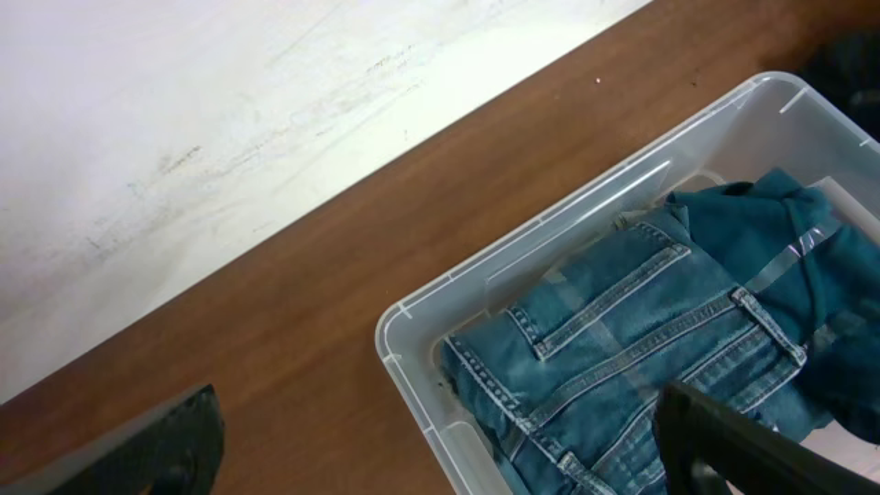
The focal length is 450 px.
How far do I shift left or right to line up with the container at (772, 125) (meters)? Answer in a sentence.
Compared with the fingertips, the container at (772, 125) sits off to the side by 0.281 meters to the right.

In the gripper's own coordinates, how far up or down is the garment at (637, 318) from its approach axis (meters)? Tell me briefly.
Shift 0.126 meters down.

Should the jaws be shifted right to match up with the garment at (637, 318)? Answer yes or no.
yes

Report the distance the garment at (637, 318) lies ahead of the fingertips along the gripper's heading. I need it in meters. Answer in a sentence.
Counting only the direction the gripper points, the garment at (637, 318) is ahead of the jaw tips by 0.212 meters.

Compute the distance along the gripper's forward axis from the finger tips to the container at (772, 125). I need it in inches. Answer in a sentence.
The forward offset of the container at (772, 125) from the gripper's fingertips along the gripper's axis is 12.3 inches.

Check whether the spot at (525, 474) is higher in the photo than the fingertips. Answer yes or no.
No.

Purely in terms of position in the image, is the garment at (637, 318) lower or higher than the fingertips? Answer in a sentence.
The garment at (637, 318) is higher in the image.

